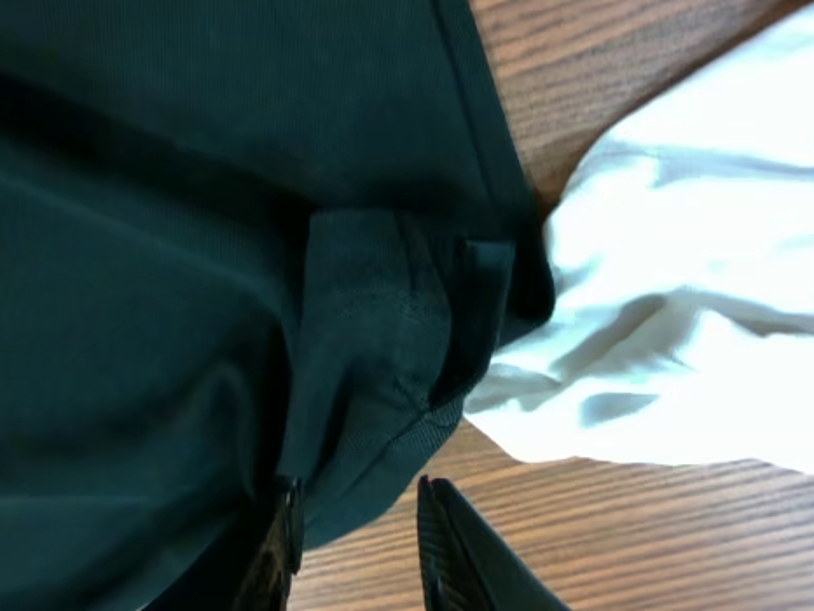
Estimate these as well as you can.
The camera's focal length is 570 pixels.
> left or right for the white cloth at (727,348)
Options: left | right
right
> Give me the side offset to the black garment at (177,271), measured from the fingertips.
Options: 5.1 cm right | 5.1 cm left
5.1 cm left
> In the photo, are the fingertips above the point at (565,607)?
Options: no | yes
yes
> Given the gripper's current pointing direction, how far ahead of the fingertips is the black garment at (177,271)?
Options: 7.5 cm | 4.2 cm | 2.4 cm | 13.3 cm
7.5 cm
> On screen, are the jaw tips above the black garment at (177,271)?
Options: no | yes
no
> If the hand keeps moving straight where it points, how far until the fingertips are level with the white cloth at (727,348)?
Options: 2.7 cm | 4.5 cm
4.5 cm
